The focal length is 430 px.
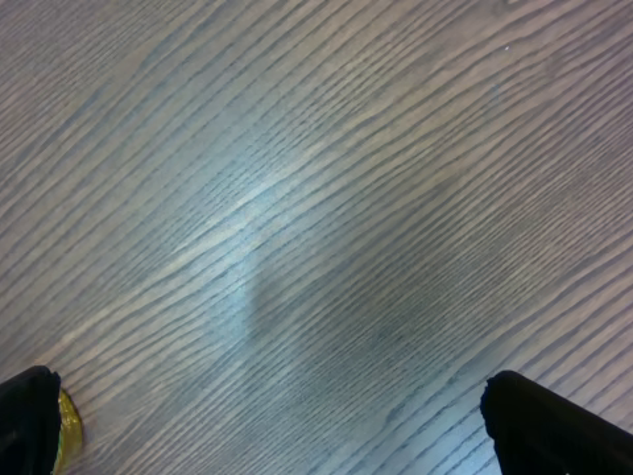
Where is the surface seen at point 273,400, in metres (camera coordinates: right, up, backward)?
(-0.028, -0.104, -0.272)

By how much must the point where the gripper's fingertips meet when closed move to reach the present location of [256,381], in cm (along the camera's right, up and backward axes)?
(-3.1, -5.8, -17.8)

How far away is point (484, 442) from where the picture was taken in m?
0.275

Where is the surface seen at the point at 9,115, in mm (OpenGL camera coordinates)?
(-208, 83, -273)

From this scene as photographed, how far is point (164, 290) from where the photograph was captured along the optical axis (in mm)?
272

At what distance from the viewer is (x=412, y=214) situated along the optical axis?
10.86 inches

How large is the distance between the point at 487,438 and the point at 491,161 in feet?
0.569

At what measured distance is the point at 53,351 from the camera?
0.270 m

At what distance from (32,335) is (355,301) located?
0.707 feet

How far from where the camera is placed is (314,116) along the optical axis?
0.905 ft

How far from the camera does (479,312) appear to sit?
0.904 feet

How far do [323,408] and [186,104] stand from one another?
215 mm

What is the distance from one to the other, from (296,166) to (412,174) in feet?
0.242

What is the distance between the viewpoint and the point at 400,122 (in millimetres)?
277

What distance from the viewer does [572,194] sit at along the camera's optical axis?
0.912ft

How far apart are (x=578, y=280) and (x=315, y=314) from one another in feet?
0.539

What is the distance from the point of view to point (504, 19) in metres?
0.279

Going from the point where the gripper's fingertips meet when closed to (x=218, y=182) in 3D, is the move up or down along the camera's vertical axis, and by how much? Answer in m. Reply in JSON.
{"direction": "up", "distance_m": 0.070}

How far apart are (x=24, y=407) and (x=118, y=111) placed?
0.243 m

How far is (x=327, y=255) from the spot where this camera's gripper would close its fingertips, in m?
0.182

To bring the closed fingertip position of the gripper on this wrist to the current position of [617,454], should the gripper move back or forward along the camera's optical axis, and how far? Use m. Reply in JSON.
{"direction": "back", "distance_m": 0.029}

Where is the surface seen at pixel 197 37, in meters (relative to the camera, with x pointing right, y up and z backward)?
(-0.079, 0.132, -0.276)
